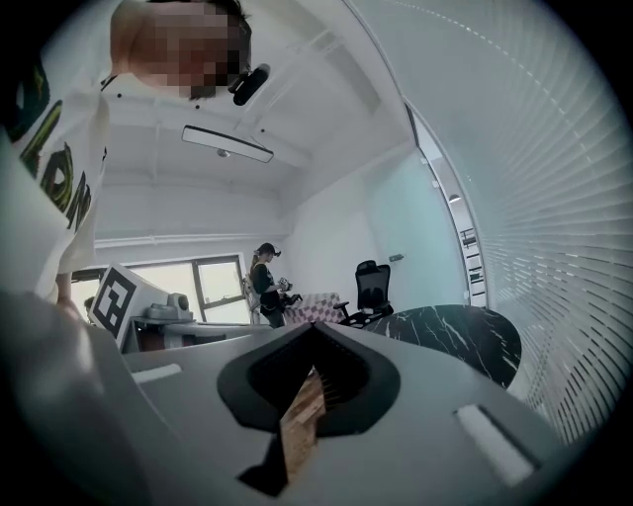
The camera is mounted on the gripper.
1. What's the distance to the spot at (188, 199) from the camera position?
about 225.8 centimetres
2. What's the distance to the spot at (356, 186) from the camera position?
about 229.5 centimetres
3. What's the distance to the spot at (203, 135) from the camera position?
about 118.5 centimetres
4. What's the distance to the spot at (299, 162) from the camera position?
about 278.8 centimetres
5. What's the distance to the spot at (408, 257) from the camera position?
about 182.5 centimetres
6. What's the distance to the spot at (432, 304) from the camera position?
about 160.8 centimetres
